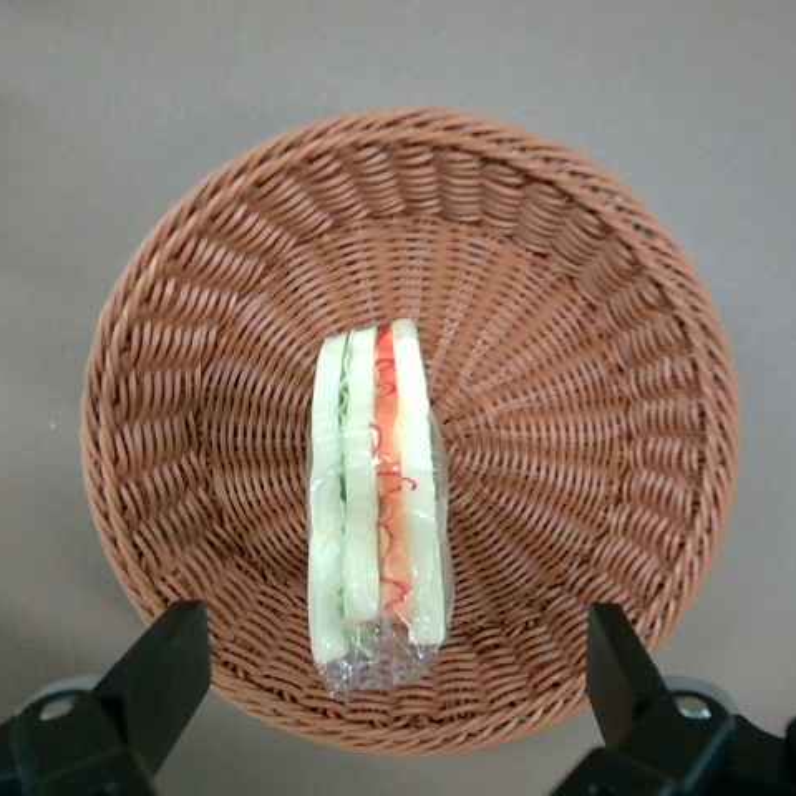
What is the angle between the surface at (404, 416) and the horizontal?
39 deg
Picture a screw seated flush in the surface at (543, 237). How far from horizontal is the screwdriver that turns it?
28 deg
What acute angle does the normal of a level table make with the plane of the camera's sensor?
83 deg
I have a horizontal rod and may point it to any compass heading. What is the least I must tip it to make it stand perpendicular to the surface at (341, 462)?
48 deg
